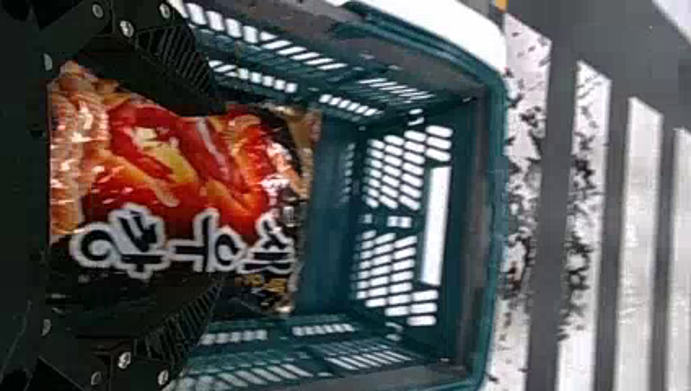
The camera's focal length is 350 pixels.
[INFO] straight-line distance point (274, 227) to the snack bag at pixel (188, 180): 0.076 metres
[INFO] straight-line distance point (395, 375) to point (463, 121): 0.195 metres
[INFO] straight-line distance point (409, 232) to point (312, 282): 0.122 metres
